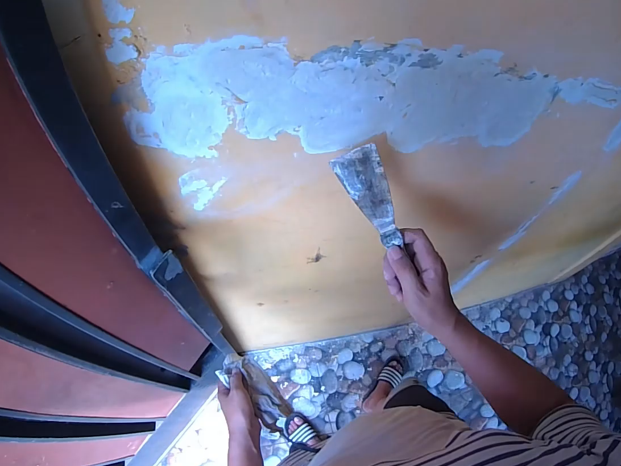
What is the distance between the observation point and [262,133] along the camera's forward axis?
0.35m

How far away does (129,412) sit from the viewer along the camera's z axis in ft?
1.99

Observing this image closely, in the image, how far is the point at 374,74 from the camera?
0.978ft

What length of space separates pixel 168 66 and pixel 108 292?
0.27 metres

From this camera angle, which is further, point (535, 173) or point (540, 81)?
point (535, 173)

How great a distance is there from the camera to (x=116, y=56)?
223mm

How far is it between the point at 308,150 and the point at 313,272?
0.38m

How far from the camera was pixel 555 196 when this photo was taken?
0.60m

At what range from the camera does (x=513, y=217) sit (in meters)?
0.66

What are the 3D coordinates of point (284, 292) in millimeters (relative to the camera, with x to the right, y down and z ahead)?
(-62, 139, 815)

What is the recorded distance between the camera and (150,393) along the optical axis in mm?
652

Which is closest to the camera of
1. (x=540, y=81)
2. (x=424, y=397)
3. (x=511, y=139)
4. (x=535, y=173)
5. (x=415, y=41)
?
(x=415, y=41)

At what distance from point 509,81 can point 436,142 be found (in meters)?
0.12

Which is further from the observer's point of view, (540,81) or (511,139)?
(511,139)

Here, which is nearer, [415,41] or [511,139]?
[415,41]

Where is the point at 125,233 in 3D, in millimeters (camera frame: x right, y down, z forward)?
(-197, 1, 337)

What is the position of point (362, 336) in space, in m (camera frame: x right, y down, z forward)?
(0.228, 0.458, 1.488)

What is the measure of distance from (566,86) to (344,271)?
552 mm

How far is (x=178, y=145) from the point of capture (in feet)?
1.10

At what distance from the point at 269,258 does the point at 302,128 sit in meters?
0.33

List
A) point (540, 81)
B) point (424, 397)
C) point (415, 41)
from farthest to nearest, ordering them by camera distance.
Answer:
1. point (424, 397)
2. point (540, 81)
3. point (415, 41)

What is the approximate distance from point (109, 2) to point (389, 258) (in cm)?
37.3

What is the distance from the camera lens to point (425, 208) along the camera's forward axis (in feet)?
1.82
